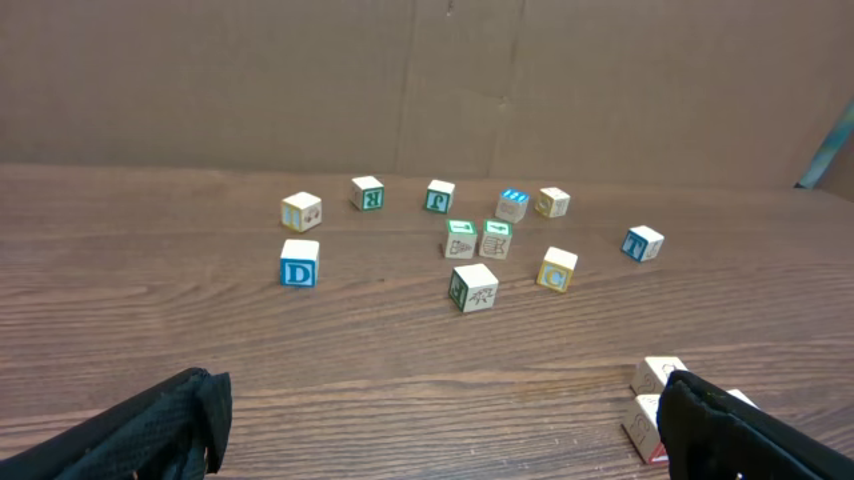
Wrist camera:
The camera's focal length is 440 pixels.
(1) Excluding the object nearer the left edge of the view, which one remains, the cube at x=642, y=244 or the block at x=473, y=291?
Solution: The cube.
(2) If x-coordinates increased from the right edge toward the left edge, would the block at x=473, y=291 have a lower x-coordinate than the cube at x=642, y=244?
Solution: No.
